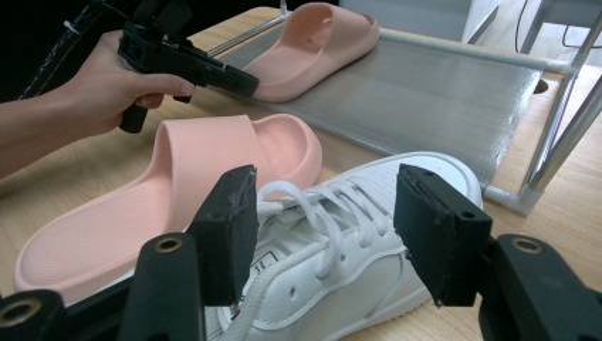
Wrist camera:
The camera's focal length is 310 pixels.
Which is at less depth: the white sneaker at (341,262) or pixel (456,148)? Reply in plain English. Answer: The nearer to the camera, of the white sneaker at (341,262) and pixel (456,148), is the white sneaker at (341,262).
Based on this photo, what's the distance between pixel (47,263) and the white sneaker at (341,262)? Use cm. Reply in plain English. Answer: Going straight from pixel (47,263) to the white sneaker at (341,262) covers 21.6 cm.
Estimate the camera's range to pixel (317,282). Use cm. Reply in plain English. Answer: The estimated depth of pixel (317,282) from the camera is 12.9 cm.
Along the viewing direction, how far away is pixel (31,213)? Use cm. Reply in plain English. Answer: Measured from the camera, pixel (31,213) is 29.7 cm away.
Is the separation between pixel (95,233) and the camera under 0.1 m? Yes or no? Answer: No
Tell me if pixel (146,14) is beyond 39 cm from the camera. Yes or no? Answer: No
